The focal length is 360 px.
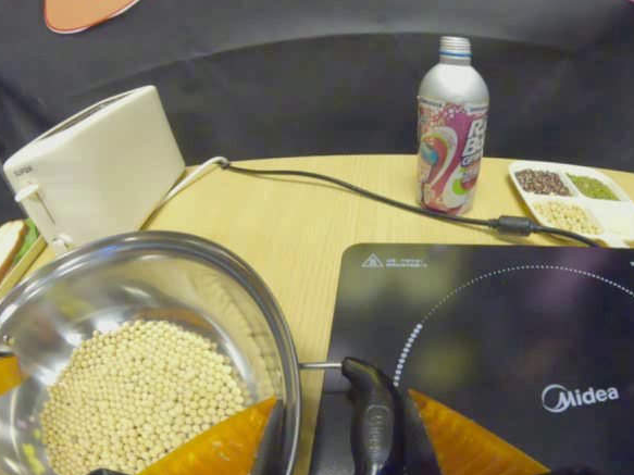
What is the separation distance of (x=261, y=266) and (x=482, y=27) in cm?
51.4

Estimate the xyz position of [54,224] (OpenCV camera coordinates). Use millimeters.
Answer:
(-289, -25, 310)

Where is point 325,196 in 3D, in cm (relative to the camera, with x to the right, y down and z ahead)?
(1.0, -5.5, 40.9)

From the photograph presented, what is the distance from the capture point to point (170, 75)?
1.711 ft

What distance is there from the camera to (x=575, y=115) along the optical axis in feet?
1.540

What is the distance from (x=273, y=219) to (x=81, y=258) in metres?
0.210

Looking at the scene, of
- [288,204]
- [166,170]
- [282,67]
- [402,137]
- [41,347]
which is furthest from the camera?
[402,137]

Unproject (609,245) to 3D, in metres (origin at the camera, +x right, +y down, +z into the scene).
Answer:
(0.282, 0.000, 0.255)

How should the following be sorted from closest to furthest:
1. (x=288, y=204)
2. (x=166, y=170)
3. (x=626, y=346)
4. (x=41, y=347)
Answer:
(x=626, y=346)
(x=41, y=347)
(x=288, y=204)
(x=166, y=170)

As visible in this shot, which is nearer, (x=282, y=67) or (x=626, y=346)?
(x=626, y=346)

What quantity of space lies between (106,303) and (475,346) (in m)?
0.265

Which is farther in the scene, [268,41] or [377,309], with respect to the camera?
[268,41]

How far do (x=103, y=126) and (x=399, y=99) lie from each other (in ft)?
1.433

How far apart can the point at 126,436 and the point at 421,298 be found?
0.705 ft

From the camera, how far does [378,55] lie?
1.578ft

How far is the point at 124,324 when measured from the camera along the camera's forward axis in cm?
24.1

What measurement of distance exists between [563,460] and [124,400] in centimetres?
26.5

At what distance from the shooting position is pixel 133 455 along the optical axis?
154mm

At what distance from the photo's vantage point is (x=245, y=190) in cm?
44.8

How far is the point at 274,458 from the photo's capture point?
0.298 ft

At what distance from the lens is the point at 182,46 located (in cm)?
48.3

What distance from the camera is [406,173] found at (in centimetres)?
43.8
